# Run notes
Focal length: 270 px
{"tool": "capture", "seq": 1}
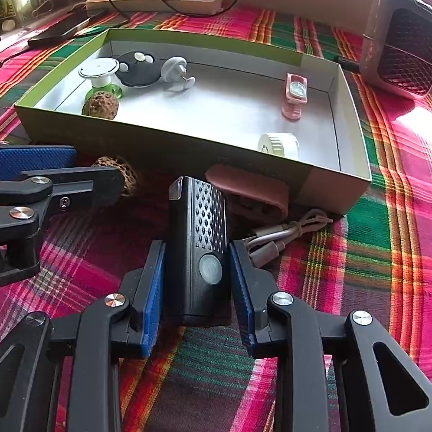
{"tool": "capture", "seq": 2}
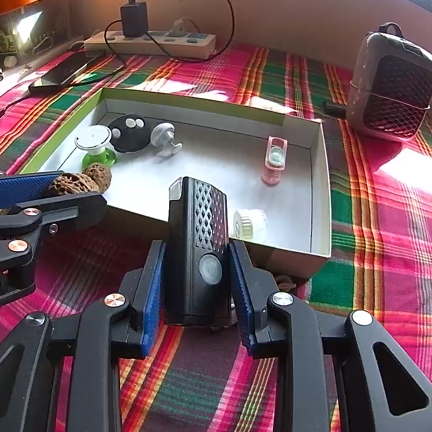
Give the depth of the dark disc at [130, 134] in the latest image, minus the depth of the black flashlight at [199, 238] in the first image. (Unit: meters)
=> 0.138
